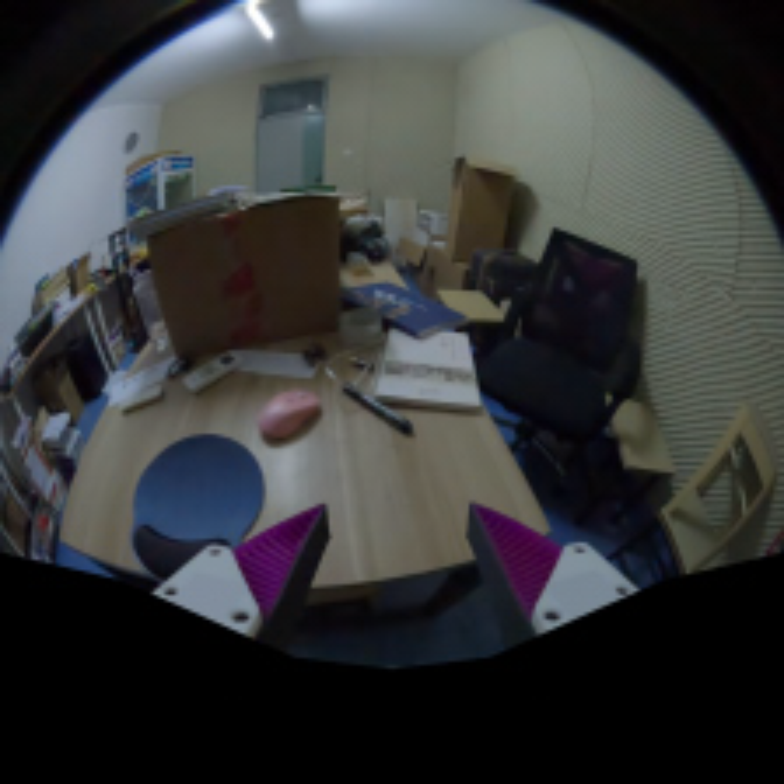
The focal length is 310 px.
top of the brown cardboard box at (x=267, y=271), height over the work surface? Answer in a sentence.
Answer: The top of the brown cardboard box at (x=267, y=271) is 29 cm above the work surface.
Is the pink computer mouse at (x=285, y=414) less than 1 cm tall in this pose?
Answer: no
